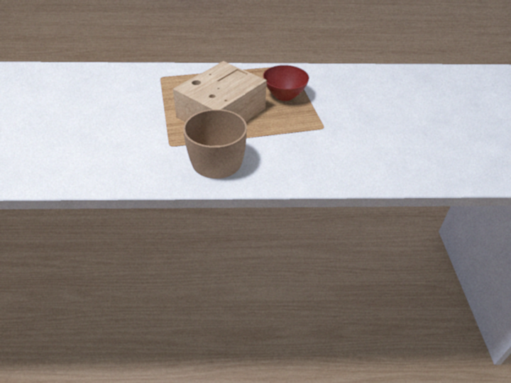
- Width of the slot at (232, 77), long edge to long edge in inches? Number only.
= 1.4
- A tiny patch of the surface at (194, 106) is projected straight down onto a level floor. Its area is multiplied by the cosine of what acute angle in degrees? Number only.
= 90
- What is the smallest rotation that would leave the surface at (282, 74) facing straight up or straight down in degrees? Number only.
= 62
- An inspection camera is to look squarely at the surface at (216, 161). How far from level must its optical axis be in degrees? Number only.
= 5
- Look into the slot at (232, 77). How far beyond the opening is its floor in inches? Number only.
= 0.2
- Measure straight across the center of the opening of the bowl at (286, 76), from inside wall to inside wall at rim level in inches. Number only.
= 4.4
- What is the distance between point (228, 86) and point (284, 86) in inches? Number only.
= 7.6
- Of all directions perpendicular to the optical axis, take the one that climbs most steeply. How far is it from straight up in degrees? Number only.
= 44
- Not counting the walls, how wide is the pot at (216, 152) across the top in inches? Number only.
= 4.7
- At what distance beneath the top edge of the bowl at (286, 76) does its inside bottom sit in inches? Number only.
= 2.1
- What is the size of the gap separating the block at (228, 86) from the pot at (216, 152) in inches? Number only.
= 0.3
